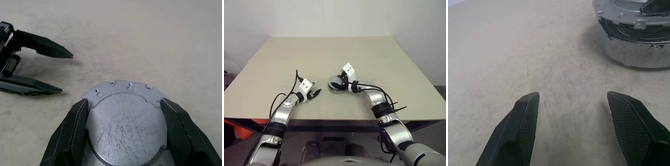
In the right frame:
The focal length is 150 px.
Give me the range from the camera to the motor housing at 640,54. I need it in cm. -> 10.8 centimetres.
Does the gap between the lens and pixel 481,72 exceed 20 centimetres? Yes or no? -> No.
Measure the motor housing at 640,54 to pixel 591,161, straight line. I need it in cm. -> 8.3 centimetres.
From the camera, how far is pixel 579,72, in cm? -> 13.2 centimetres.
